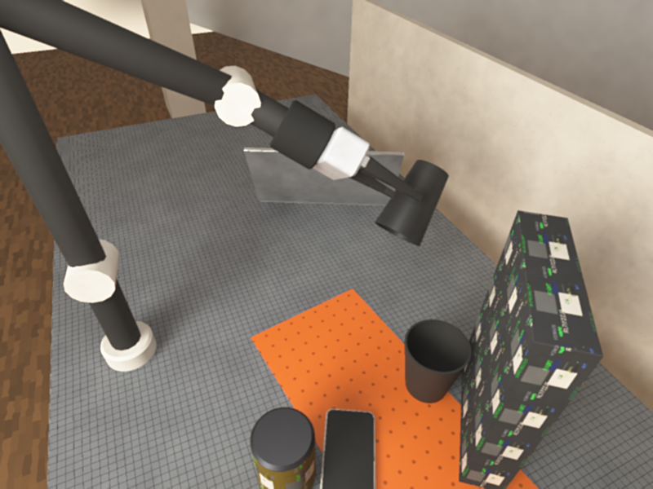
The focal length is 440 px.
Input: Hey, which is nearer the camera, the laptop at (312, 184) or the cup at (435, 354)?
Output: cup
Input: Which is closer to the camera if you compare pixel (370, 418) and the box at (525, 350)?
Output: box at (525, 350)
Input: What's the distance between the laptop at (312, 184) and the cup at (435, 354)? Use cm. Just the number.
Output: 45.1
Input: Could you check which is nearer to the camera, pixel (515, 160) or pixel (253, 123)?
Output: pixel (253, 123)
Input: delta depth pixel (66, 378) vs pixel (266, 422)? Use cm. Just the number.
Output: 16.3
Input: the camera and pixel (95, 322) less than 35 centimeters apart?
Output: No.
